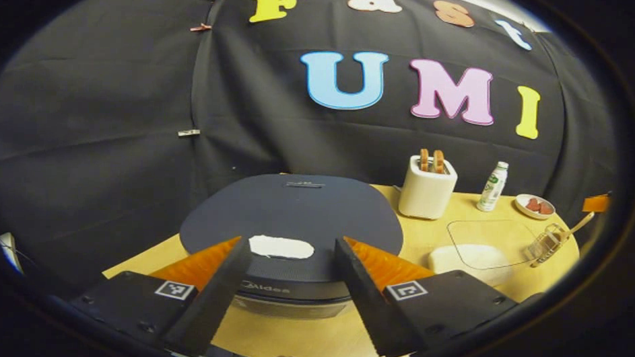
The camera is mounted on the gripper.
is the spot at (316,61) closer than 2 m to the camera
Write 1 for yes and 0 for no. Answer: 1
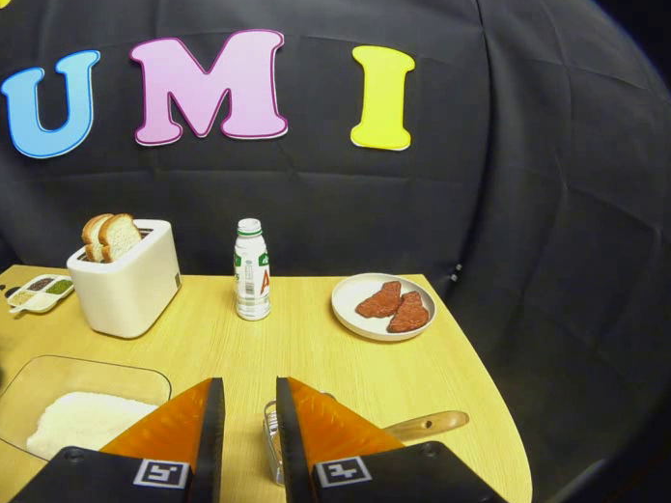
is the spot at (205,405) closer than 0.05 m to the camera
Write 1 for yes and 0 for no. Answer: 0
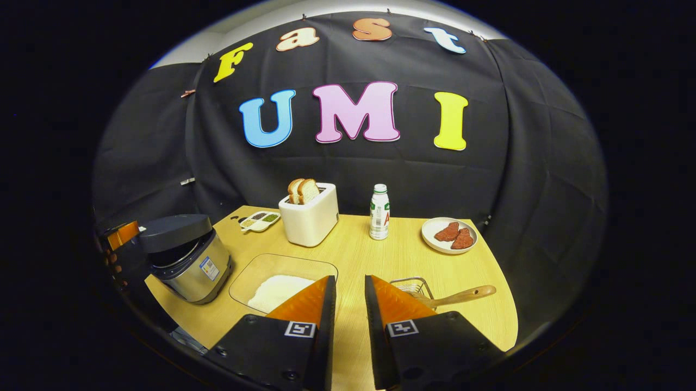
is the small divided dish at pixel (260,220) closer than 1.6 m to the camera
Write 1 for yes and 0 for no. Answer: 1
